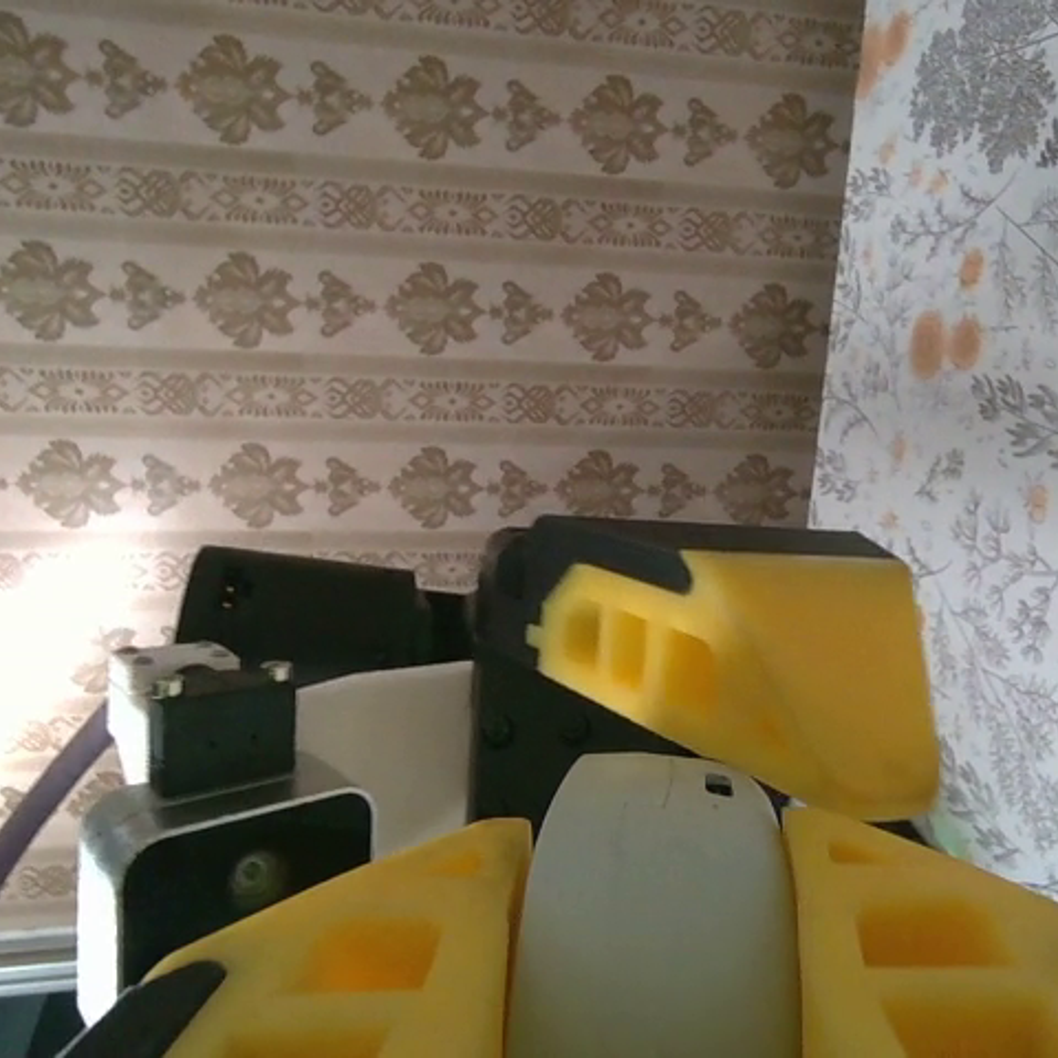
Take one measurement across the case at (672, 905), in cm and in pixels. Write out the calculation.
Real size ≈ 2.3 cm
Edge pixels: (525, 905), (794, 905)
Size in the image = 794 - 525 = 269 px
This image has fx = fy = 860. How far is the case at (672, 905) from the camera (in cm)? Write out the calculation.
Distance from the camera = focal length × real size / size in the image = 860 × 2.3 / 269 = 7.4 cm
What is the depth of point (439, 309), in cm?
65.9
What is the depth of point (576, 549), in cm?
14.5
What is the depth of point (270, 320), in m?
0.638
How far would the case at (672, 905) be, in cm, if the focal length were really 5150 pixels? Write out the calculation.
Distance from the camera = focal length × real size / size in the image = 5150 × 2.3 / 269 = 44.0 cm
